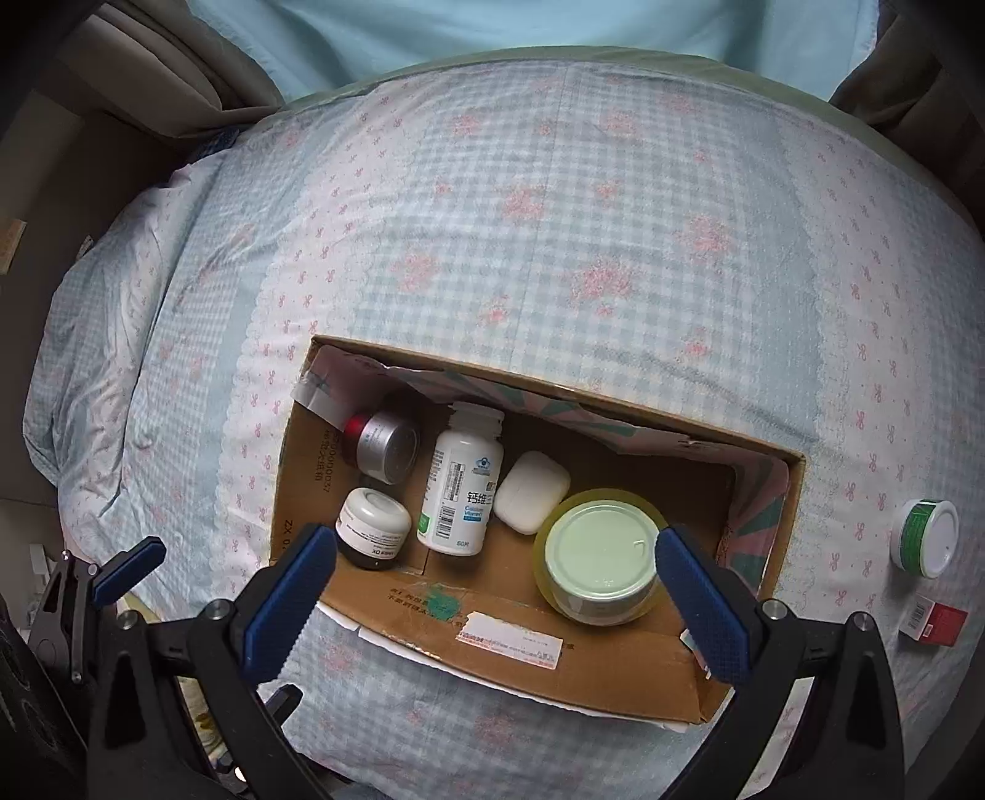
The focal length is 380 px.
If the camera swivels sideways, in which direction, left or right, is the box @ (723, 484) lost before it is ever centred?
Left
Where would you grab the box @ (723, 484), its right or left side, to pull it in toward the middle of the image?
Left
